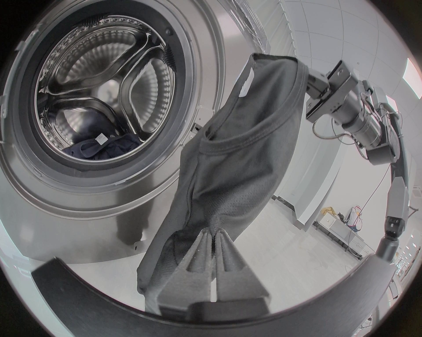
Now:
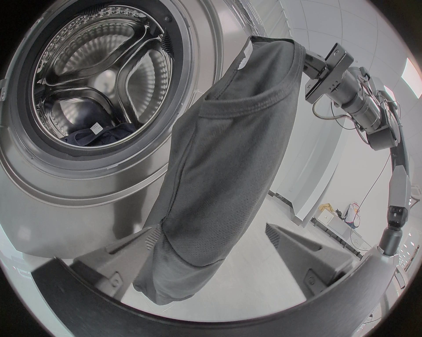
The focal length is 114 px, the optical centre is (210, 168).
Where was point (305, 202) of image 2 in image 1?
[307, 206]
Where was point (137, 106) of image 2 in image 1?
[141, 114]
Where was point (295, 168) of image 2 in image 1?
[297, 171]
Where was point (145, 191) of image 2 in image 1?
[152, 202]
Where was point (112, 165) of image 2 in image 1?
[120, 181]
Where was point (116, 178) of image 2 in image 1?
[124, 192]
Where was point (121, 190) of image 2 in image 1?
[130, 202]
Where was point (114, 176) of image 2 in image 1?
[122, 190]
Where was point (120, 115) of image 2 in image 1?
[124, 123]
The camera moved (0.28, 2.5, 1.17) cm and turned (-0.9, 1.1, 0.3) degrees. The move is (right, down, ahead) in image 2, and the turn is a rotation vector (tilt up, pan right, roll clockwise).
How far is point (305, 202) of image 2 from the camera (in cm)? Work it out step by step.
In image 1: (307, 206)
Lens distortion: too large to triangulate
Estimated depth ~ 123.0 cm
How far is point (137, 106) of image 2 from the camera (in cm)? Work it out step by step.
In image 1: (141, 114)
Lens distortion: too large to triangulate
Estimated depth ~ 36.0 cm
